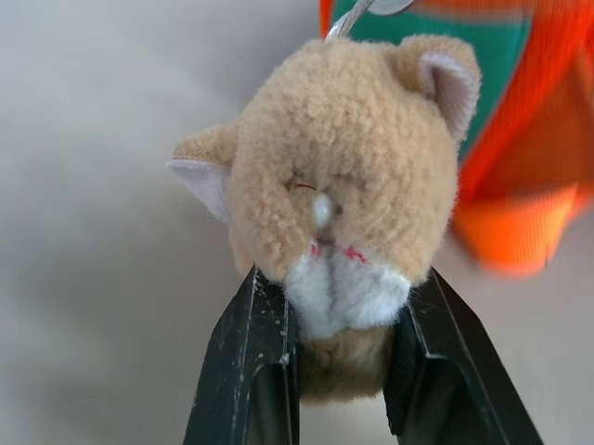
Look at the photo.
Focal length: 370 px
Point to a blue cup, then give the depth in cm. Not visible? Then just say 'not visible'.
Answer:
not visible
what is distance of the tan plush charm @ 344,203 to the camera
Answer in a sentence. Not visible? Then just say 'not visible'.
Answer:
It's 6.3 centimetres away.
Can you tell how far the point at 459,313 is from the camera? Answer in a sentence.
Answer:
It's roughly 6.2 centimetres from the lens.
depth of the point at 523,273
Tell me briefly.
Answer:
Somewhere near 14.7 centimetres.
